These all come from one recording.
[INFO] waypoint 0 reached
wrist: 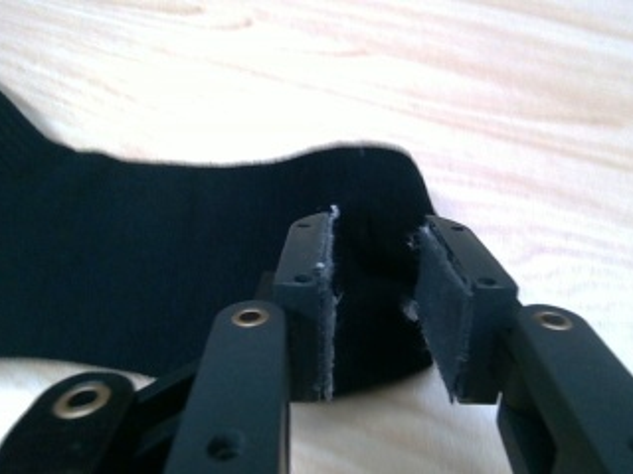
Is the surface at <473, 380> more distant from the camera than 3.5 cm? Yes
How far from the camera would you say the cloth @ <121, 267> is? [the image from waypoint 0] 15.5 cm
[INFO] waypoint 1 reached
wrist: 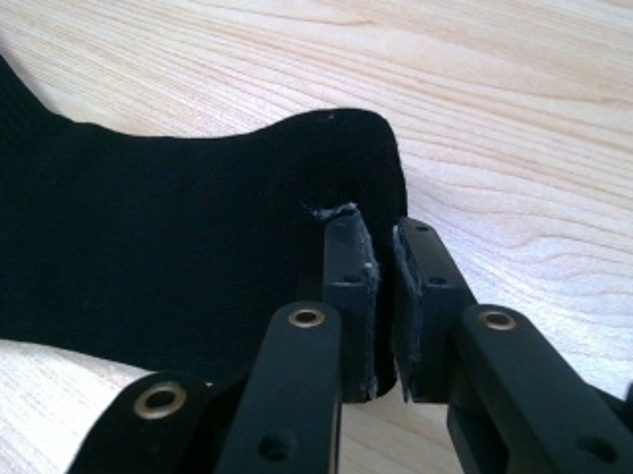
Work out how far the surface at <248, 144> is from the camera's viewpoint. 16.4 cm
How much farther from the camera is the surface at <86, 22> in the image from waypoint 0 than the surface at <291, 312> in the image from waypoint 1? 16.5 cm
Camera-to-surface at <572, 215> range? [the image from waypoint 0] 14.8 cm
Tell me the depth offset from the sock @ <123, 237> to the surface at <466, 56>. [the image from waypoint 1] 2.6 cm
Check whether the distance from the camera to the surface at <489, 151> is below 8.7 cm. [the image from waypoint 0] No
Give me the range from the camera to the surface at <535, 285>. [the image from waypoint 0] 13.7 cm
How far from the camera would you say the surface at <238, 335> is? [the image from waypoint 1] 12.4 cm
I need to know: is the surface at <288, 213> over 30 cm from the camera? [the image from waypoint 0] No
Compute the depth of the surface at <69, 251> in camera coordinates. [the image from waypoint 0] 16.0 cm
